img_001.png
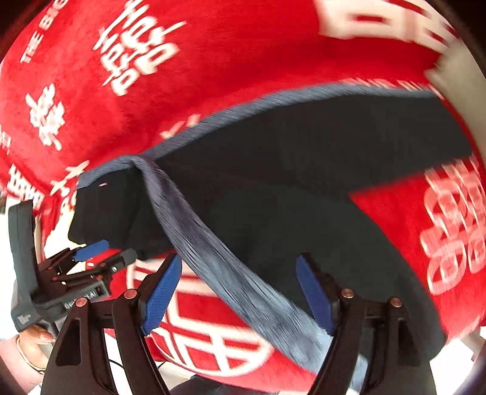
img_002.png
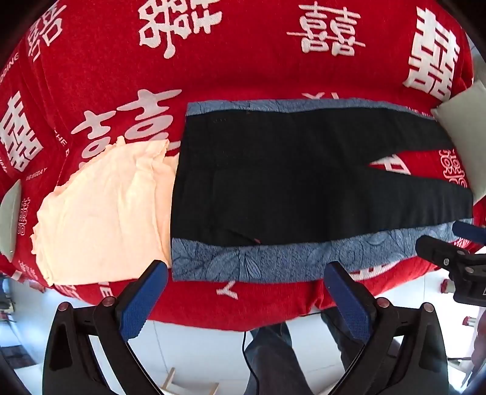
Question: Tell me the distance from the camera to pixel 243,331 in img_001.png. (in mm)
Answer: 188

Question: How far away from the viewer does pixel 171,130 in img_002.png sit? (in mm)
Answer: 466

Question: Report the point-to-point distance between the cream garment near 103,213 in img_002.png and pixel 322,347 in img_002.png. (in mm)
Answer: 1242

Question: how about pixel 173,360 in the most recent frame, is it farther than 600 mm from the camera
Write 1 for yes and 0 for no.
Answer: 1

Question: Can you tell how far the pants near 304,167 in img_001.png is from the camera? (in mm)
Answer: 203

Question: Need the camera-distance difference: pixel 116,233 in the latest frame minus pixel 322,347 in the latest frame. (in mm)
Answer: -466

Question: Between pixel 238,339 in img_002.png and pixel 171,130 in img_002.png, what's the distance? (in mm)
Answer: 1036

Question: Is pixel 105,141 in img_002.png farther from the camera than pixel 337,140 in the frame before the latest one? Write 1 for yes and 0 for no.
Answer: 1

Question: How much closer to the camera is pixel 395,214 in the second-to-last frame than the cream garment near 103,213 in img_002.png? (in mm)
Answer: 195

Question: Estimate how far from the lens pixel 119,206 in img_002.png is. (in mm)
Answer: 369

